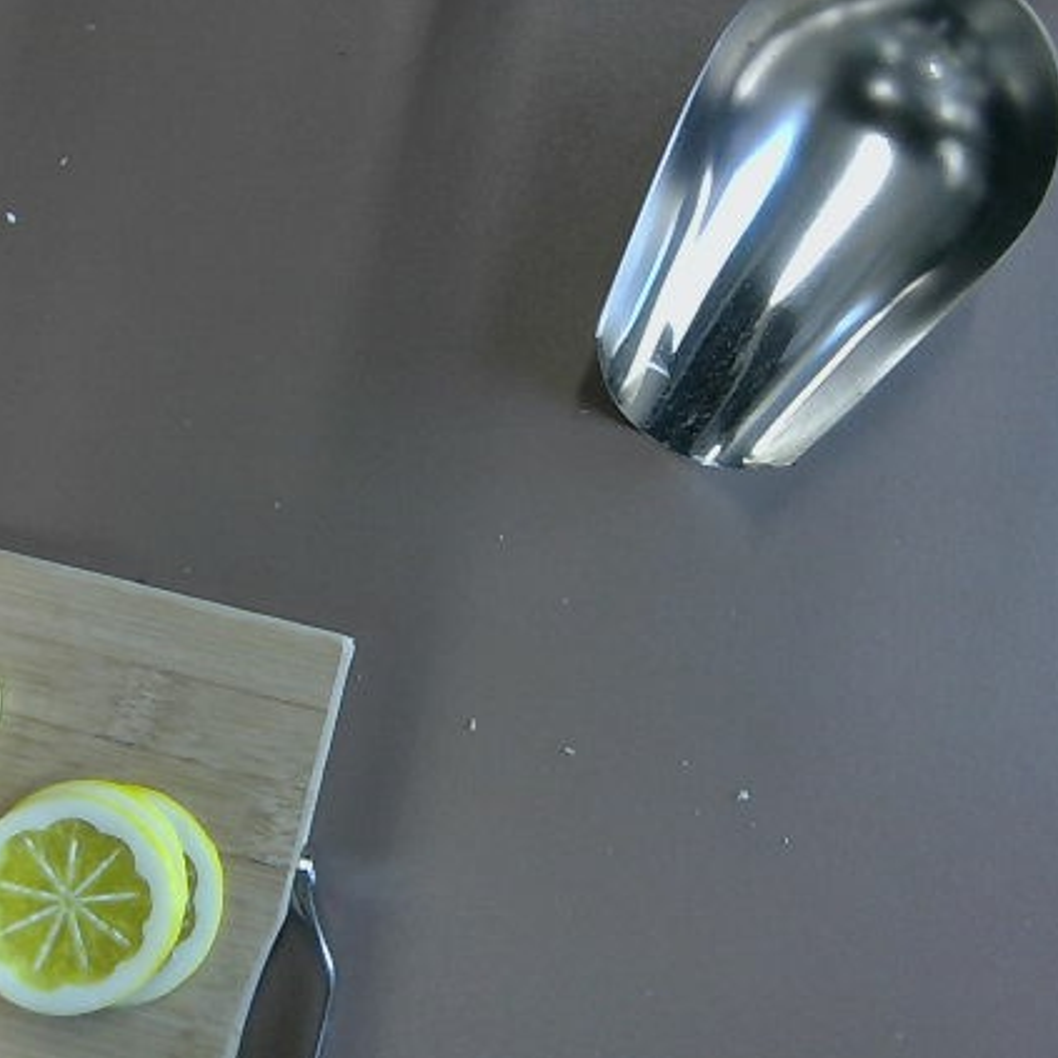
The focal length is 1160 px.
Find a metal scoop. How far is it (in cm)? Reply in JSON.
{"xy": [826, 201], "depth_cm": 32.9}
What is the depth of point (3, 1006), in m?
0.317
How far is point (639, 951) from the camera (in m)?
0.334
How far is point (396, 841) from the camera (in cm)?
33.7
